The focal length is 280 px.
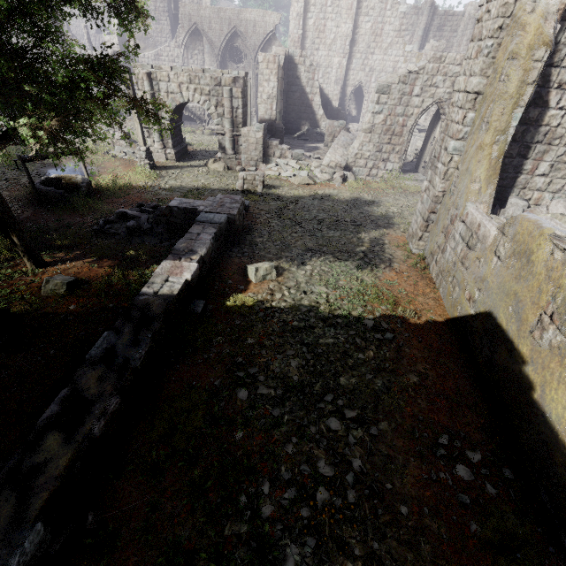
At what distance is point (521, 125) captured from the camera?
25.2ft

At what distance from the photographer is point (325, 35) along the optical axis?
29.0 metres

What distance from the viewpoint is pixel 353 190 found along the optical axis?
50.6 feet

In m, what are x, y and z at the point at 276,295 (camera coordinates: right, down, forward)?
(-0.18, 0.35, 7.62)

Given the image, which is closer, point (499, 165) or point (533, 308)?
point (533, 308)

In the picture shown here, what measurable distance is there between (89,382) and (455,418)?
237 inches

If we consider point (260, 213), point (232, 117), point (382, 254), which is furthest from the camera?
point (232, 117)

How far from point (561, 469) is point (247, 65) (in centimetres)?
3904

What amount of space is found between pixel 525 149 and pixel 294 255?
7.25 metres

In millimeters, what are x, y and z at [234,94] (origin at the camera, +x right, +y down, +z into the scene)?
(-2738, -10727, 16078)

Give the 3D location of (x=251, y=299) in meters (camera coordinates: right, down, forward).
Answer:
(-0.80, 0.42, 7.18)

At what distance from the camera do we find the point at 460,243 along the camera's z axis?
734cm

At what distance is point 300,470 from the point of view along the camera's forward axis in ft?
13.8

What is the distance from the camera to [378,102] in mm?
15320

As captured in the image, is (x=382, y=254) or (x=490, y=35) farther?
(x=382, y=254)

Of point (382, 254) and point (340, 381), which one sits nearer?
point (340, 381)

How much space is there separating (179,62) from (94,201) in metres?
27.9

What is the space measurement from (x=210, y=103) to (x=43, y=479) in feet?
59.9

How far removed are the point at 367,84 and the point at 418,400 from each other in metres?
35.7

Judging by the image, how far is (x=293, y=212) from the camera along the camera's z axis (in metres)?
12.6

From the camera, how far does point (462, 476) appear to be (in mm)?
4234

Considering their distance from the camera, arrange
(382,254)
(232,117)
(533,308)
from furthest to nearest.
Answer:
1. (232,117)
2. (382,254)
3. (533,308)

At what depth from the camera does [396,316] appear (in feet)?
23.4
